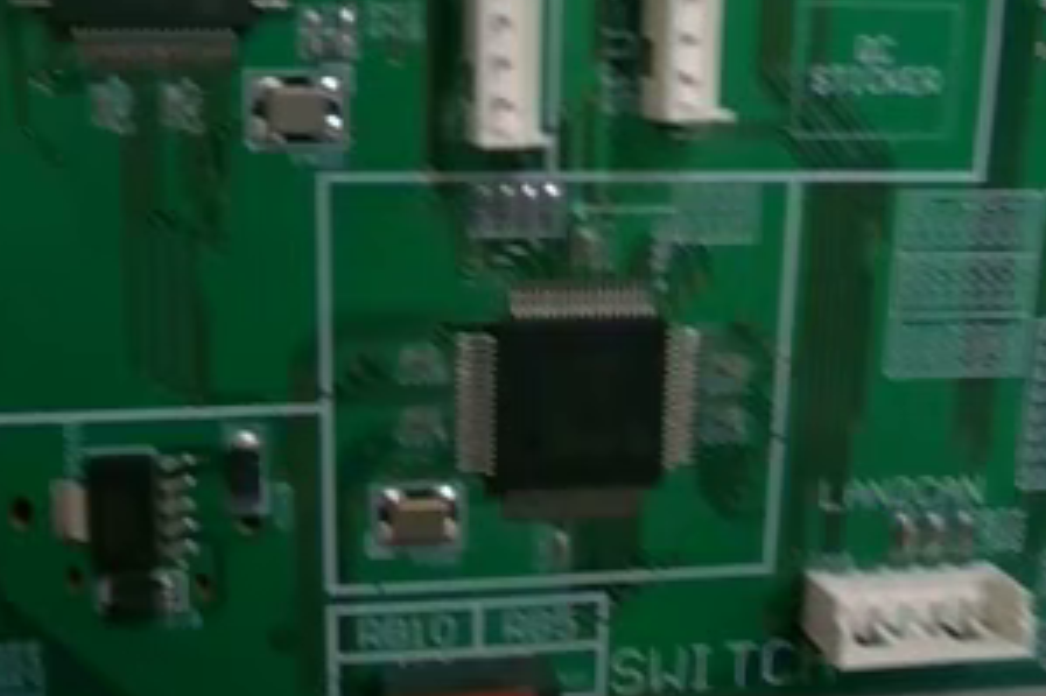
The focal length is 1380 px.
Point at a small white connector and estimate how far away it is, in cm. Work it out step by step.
Pixel: (897, 617)
Edge pixels: (802, 624), (1033, 613)
Size in the image = sqrt((1033 - 802)^2 + (624 - 613)^2) = 231 px
Physical size ≈ 1.3 cm
Depth = focal length * physical size / size in the image = 1380 * 1.3 / 231 = 7.8 cm
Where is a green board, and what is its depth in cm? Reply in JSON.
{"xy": [914, 274], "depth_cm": 7.9}
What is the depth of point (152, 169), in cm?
7.1
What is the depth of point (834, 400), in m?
0.080
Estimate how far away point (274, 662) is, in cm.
8.0
